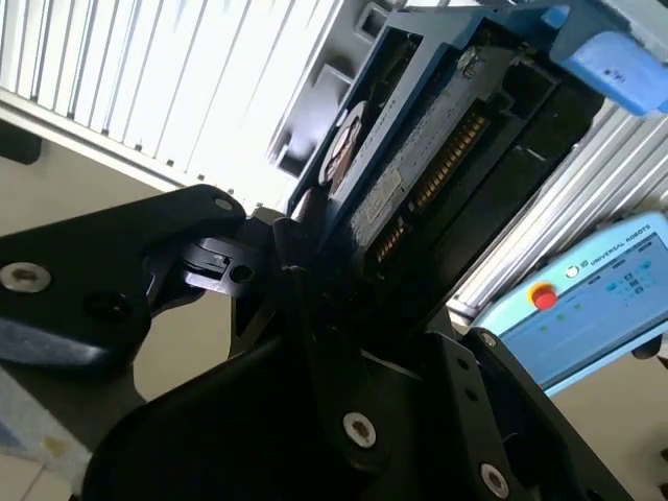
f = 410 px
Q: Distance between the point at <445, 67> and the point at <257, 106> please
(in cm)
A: 41.3 cm
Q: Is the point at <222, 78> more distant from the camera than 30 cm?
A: yes
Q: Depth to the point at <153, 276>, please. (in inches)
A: 3.4 in
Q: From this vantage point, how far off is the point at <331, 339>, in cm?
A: 8.0 cm
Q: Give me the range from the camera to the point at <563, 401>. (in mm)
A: 1902 mm
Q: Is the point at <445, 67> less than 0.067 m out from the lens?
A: no
